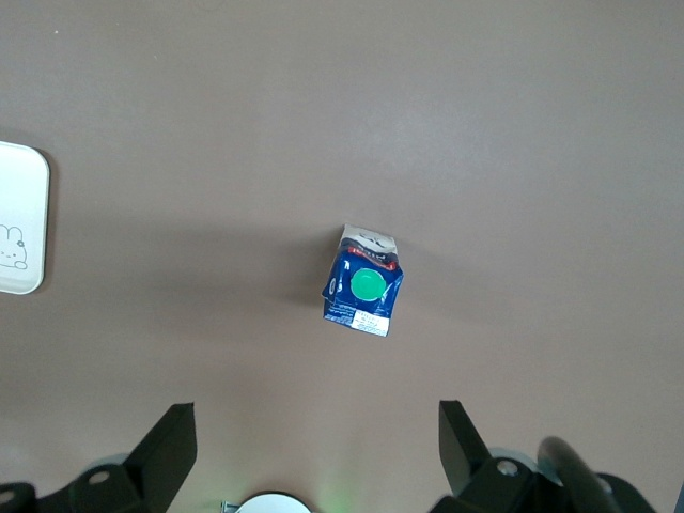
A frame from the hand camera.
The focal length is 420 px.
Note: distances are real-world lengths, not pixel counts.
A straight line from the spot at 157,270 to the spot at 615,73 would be 71.7 cm long.
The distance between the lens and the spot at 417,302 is 63.2 cm.
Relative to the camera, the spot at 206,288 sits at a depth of 62.8 cm.
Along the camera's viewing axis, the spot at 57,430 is 67.2 cm out.
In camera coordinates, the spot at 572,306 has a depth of 63.2 cm.
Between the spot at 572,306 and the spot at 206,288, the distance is 56.0 cm.
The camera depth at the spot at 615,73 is 57.1 cm.
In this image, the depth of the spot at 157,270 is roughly 62.3 cm.
